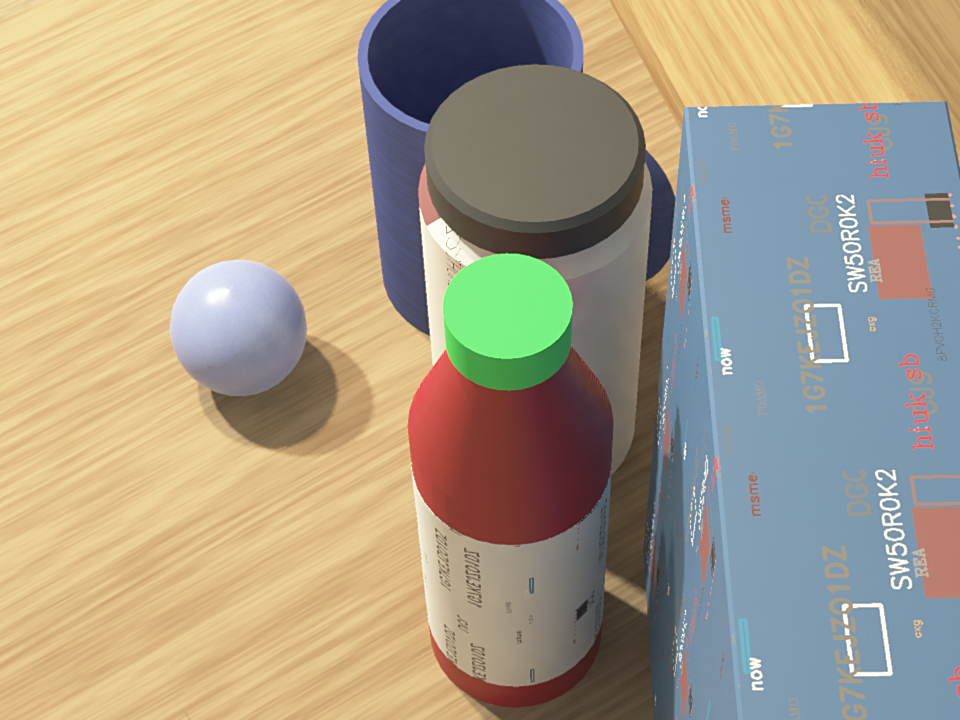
How much farther off is the ball at <238, 327> than the spot at pixel <897, 628>?
(A) 25 centimeters (B) 69 centimeters (C) 41 centimeters (D) 115 centimeters
-> A
How far off is the bottle at <512, 487> from whoever took this picture?
(A) 22 centimeters (B) 46 centimeters
-> B
Please determine how far apart the bottle at <512, 487> and the ball at <238, 327> are.
(A) 11 centimeters (B) 16 centimeters (C) 7 centimeters (D) 5 centimeters
-> B
